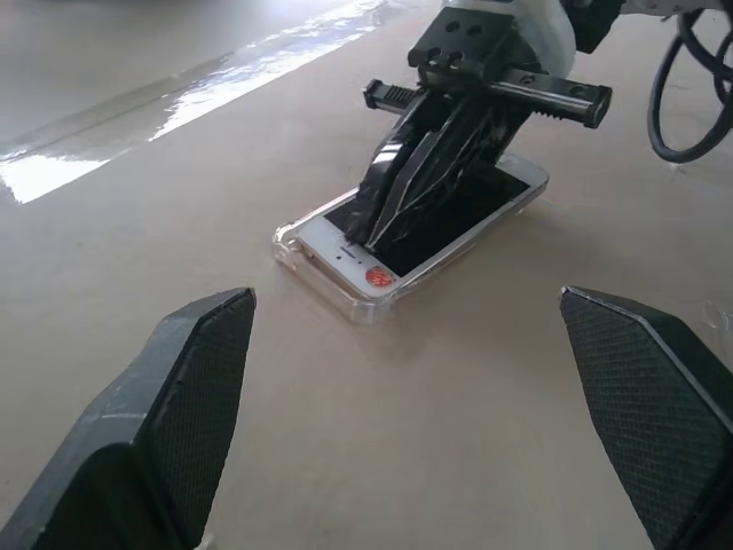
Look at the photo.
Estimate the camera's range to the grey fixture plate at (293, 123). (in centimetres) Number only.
no grey fixture plate visible
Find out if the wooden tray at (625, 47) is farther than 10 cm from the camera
not found
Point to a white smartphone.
(343, 245)
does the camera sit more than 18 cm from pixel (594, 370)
no
